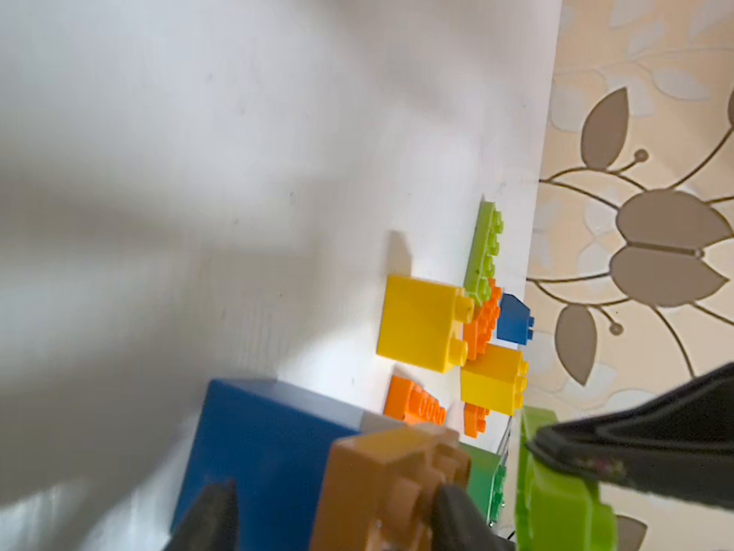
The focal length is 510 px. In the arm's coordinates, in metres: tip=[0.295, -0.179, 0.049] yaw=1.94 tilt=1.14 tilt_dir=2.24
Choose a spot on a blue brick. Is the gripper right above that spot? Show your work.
Blue brick: at (263, 479)
Going straight down, the gripper lands at: (292, 494)
Offset right in the picture: about 0.001 m
Offset up in the picture: about 0.000 m
Picture right, in the arm's axes = (cos(yaw), sin(yaw)) = (cos(1.94), sin(1.94)) = (-0.361, 0.933)
Picture up, in the arm's axes = (-sin(yaw), cos(yaw)) = (-0.933, -0.361)
Move = offset right * picture right + offset up * picture up = 0.001 * (-0.361, 0.933) + 0.000 * (-0.933, -0.361) = (0.000, 0.001) m
New position = tip + move = (0.295, -0.179) + (0.000, 0.001) = (0.295, -0.178) m
Length of the move = sqrt(0.000^2 + 0.001^2) = 0.001 m
Lined up (within 0.02 m)? 0.001 < 0.02, so yes
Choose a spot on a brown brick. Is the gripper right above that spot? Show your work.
Brown brick: at (367, 549)
Going straight down, the gripper lands at: (292, 494)
Offset right in the picture: about -0.016 m (measured in the arm's xy plane; from this camera angle, the point appears right of the landing spot)
Offset up in the picture: about 0.009 m (measured in the arm's xy plane; from this camera angle, the point appears below the landing spot)
Picture right, in the arm's axes = (cos(yaw), sin(yaw)) = (cos(1.94), sin(1.94)) = (-0.361, 0.933)
Picture up, in the arm's axes = (-sin(yaw), cos(yaw)) = (-0.933, -0.361)
Move = offset right * picture right + offset up * picture up = -0.016 * (-0.361, 0.933) + 0.009 * (-0.933, -0.361) = (-0.003, -0.018) m
New position = tip + move = (0.295, -0.179) + (-0.003, -0.018) = (0.292, -0.197) m
Length of the move = sqrt((-0.003)^2 + (-0.018)^2) = 0.018 m
Lined up (within 0.02 m)? 0.018 < 0.02, so yes
